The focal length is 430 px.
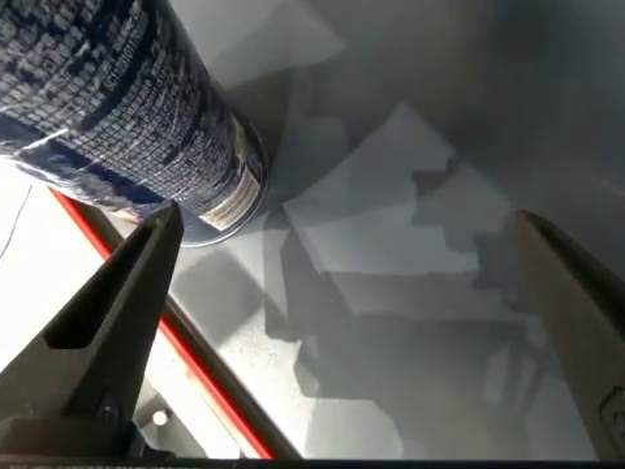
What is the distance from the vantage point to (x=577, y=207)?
0.635ft

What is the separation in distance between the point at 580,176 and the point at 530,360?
0.288 ft

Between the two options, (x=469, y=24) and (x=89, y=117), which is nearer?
(x=89, y=117)

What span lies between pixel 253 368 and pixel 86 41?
5.91 inches

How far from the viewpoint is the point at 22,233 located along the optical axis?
21.7 centimetres

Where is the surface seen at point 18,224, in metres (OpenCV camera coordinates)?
(-0.149, -0.005, 0.217)

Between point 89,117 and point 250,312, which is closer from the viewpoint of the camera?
point 89,117

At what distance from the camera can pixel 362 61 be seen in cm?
21.4

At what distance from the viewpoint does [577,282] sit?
92 millimetres

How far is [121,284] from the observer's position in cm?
9.4

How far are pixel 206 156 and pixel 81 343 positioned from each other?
0.229ft

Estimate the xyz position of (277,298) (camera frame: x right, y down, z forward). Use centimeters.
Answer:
(-1.6, 3.0, 19.8)

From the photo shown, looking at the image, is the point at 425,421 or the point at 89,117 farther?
the point at 425,421

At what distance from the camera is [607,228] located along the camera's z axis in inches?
7.51

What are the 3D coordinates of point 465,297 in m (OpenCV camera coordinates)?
(0.069, 0.029, 0.191)

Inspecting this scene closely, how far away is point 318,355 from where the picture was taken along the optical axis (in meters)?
0.192

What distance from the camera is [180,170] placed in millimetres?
128

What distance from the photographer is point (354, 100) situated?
0.211m

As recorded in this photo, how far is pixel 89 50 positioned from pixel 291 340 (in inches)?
5.68

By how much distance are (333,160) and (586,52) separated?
13.4 cm

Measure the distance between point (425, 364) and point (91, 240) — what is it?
0.546 feet
